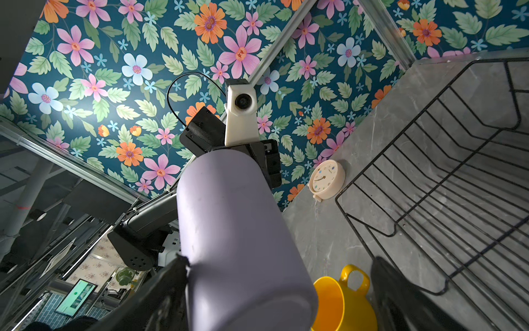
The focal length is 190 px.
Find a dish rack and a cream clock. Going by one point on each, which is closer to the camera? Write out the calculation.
Dish rack: pixel (441, 190), depth ≈ 35.3 cm
Cream clock: pixel (328, 177), depth ≈ 60.5 cm
Depths: 35.3 < 60.5
Closer to the camera: dish rack
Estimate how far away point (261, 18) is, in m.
0.594
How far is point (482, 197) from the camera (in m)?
0.302
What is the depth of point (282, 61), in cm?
64.5
